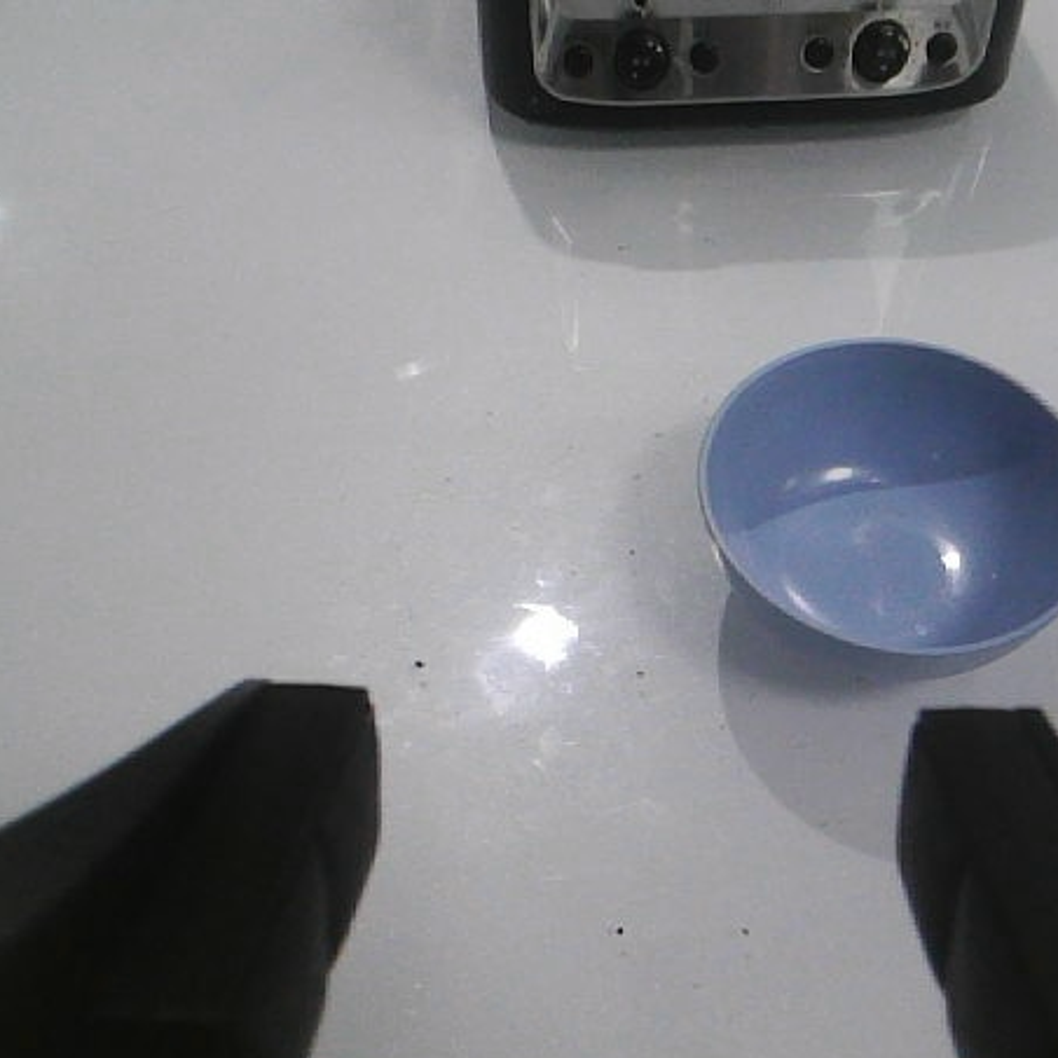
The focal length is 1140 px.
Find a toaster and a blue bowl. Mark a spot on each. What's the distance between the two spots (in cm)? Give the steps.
Toaster: at (565, 59), depth ≈ 55.2 cm
Blue bowl: at (897, 492), depth ≈ 44.4 cm
Offset in the image plane ≈ 25.0 cm
Depth offset = 55.2 - 44.4 = 10.8 cm
Distance = √(offset in the image plane² + depth offset²) = √(25.0² + 10.8²) = 27.2 cm
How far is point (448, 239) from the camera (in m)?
0.545
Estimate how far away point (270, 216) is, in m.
0.554
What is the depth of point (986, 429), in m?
0.428
